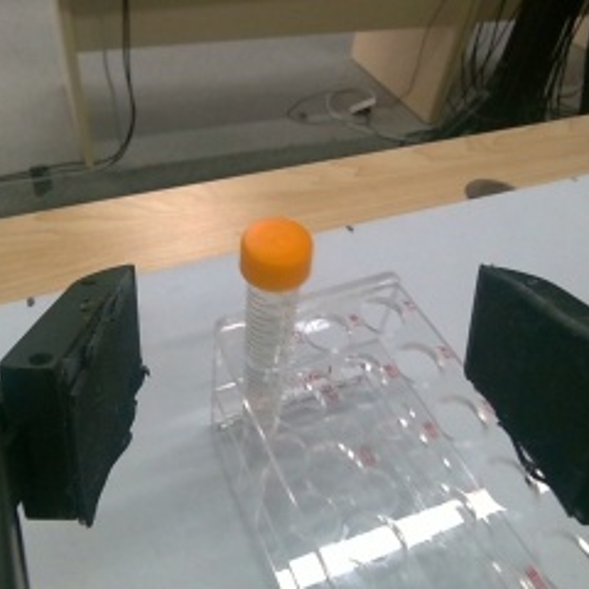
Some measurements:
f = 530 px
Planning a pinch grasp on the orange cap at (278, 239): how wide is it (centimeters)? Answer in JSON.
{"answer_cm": 1.9}
